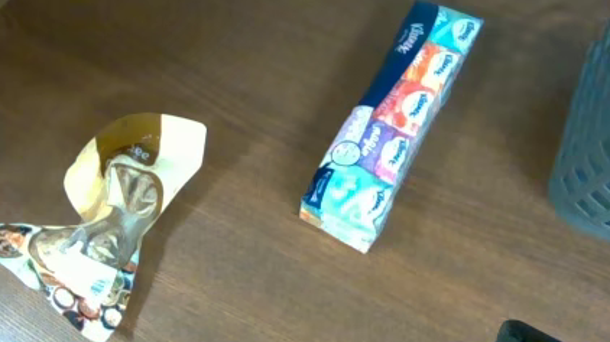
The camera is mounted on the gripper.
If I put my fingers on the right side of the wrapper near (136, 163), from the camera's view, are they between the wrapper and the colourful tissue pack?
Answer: Yes.
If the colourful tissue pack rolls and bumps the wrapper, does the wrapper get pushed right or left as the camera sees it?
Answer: Left.
